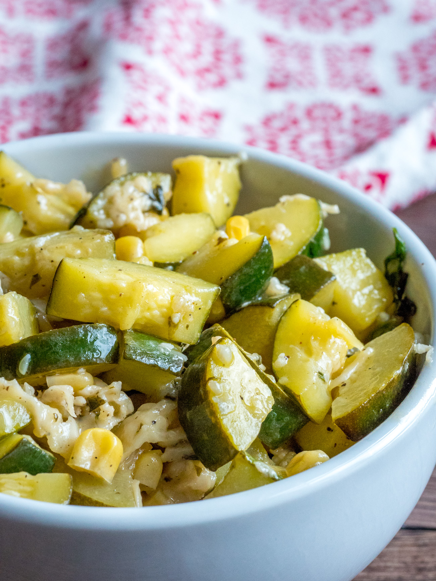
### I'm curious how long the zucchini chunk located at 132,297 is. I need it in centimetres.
3.4 centimeters

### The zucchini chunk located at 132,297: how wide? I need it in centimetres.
1.4 centimeters

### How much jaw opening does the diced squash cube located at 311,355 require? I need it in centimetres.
2.0 centimeters

